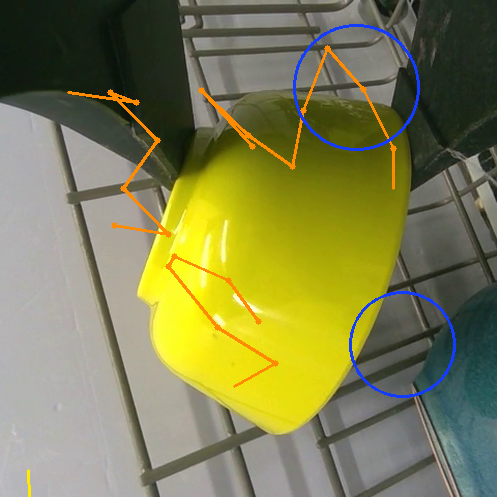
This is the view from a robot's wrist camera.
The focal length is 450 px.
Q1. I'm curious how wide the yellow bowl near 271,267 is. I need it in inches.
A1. 2.4 inches

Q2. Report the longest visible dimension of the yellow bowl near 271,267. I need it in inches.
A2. 3.6 inches

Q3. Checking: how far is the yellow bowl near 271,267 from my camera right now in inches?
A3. 4.1 inches

